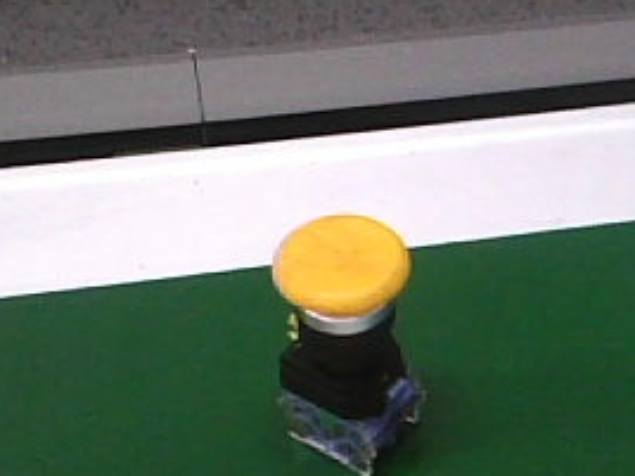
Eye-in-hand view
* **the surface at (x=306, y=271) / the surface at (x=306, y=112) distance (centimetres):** 29.3
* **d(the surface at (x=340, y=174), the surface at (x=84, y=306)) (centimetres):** 19.1
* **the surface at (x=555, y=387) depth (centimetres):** 37.5
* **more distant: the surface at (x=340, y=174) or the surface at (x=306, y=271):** surface at (x=340, y=174)
